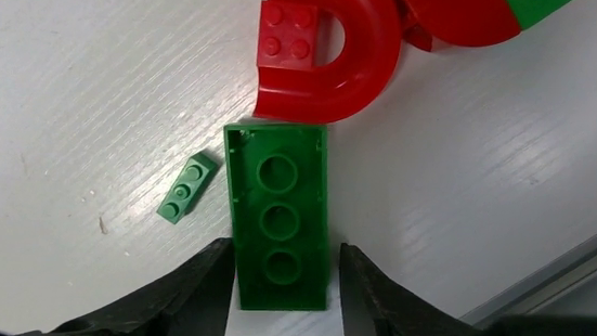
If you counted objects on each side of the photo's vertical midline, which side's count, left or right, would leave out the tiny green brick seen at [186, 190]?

right

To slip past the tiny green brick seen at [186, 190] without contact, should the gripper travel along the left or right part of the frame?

right

